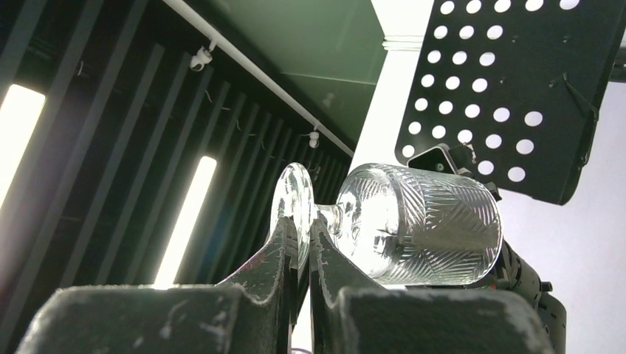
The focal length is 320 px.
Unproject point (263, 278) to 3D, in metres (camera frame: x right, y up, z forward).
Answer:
(-0.012, -0.025, 0.079)

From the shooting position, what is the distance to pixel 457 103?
0.526m

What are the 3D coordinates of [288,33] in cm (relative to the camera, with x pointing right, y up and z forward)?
(-12.1, 70.1, 153.1)

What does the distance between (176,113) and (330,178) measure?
1.676 meters

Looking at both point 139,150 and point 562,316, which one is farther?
point 139,150

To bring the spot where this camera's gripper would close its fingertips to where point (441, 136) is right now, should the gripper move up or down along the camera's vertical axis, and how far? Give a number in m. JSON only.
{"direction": "up", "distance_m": 0.092}

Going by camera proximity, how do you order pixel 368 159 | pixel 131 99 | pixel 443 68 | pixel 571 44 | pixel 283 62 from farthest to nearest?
1. pixel 283 62
2. pixel 131 99
3. pixel 368 159
4. pixel 443 68
5. pixel 571 44

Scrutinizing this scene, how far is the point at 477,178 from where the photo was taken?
0.502 meters

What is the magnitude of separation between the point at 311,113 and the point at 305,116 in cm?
12.4

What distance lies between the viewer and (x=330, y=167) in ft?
9.887

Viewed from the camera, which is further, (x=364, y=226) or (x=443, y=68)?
(x=443, y=68)

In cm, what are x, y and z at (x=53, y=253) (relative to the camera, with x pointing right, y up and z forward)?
(-106.7, -30.5, 129.4)

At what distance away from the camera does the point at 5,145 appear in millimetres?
1081

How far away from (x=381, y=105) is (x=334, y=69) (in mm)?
863

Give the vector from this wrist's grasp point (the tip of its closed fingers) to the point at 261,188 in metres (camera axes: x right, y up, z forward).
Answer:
(-0.370, -0.047, 2.167)

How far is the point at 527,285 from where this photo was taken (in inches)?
11.75

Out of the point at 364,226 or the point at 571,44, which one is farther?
the point at 571,44

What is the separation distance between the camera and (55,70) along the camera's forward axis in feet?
3.771

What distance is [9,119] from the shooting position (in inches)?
42.25

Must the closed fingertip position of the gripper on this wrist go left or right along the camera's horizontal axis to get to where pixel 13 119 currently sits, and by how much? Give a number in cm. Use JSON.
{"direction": "left", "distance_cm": 102.2}

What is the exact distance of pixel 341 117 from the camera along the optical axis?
2409 mm

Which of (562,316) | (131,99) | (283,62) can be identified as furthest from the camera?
(283,62)

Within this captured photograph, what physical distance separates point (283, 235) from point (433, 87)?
51.7 centimetres

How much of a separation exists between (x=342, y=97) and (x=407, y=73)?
1.145 m

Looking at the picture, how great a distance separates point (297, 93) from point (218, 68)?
2.086 ft

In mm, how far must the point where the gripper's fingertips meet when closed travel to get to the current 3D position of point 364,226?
30

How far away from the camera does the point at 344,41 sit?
1459 mm
